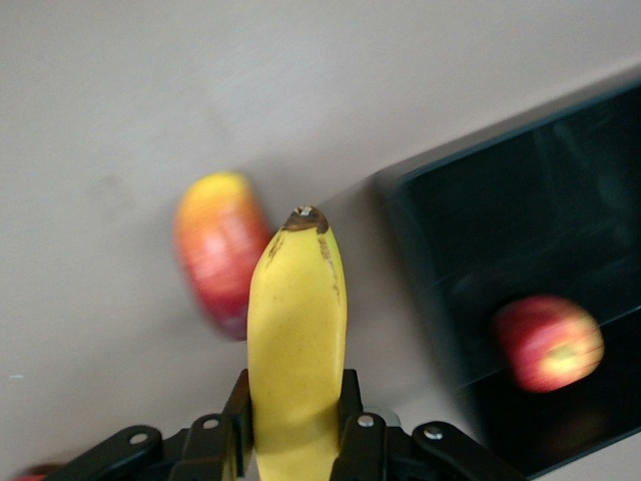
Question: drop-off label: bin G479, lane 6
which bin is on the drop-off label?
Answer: G479

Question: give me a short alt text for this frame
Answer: Gripper sorting fruit near a dark tray

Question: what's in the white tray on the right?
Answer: tray's black, not white; a red apple is in it

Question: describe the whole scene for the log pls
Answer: A black gripper is holding a yellow banana over a pale surface. A red and yellow mango-like fruit lies behind it to the left, and a dark tray with a red apple is on the right. The image is a bit motion-blurred, and something red just shows at the bottom left corner.

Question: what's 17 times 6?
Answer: 102

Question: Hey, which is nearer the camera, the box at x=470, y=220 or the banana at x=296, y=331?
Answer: the banana

